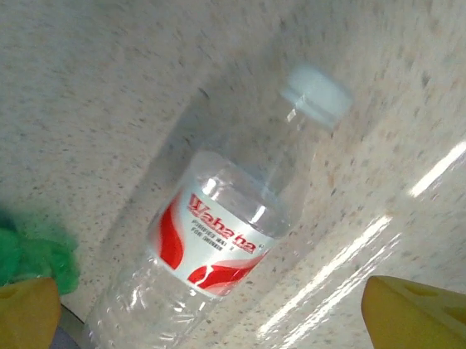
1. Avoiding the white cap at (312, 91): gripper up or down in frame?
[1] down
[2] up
[1]
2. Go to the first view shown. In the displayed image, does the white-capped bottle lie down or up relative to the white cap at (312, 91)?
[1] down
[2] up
[1]
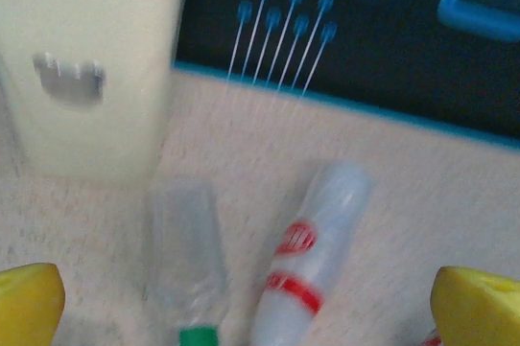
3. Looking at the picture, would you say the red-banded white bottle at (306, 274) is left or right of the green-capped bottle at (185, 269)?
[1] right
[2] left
[1]
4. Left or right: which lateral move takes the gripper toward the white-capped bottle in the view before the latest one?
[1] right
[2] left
[1]
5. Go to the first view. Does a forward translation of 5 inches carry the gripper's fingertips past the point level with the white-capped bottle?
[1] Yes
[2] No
[1]
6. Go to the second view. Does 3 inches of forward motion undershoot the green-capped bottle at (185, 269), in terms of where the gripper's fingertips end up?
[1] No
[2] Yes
[2]
